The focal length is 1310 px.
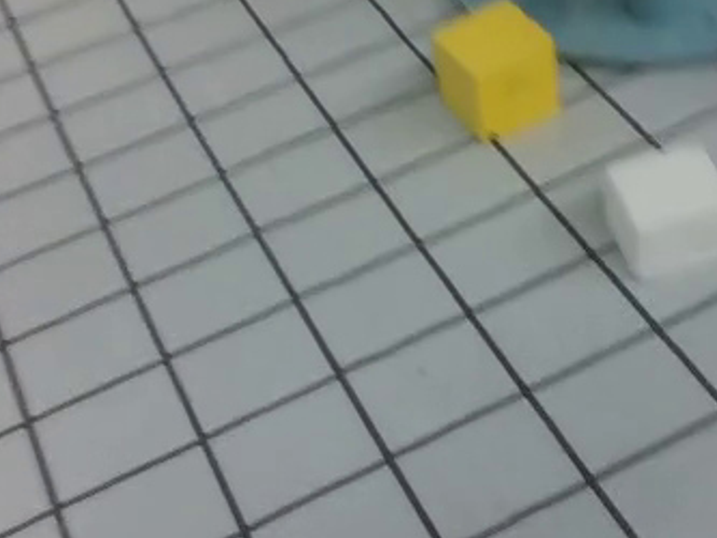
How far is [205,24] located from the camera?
0.60m

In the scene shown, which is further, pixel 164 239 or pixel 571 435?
pixel 164 239

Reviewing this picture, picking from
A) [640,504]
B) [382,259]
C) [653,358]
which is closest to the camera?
[640,504]

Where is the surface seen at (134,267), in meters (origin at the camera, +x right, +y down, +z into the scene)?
(-0.082, 0.000, 0.491)

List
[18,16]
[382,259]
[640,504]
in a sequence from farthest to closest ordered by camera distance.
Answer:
[18,16] → [382,259] → [640,504]

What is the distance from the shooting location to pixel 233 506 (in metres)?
0.41

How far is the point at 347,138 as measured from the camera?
52.3 centimetres

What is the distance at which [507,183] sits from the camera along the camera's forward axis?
0.48 meters

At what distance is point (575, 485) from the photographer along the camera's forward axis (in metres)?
0.38

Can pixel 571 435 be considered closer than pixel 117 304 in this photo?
Yes

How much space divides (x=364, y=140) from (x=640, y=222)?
13.9 cm

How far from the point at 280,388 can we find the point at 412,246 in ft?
0.25

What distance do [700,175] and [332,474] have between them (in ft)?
0.51

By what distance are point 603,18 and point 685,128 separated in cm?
7.7

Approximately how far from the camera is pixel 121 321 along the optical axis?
0.47 metres

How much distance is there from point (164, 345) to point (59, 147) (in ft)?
0.45

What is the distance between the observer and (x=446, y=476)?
0.40 meters

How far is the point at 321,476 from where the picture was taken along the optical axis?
1.327ft

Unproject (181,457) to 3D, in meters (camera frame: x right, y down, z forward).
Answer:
(-0.056, 0.060, 0.421)

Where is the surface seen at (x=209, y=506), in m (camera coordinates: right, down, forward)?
(-0.045, 0.073, 0.405)

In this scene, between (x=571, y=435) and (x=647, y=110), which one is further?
(x=647, y=110)

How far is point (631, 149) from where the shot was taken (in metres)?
0.48

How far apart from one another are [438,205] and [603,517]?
0.497 feet
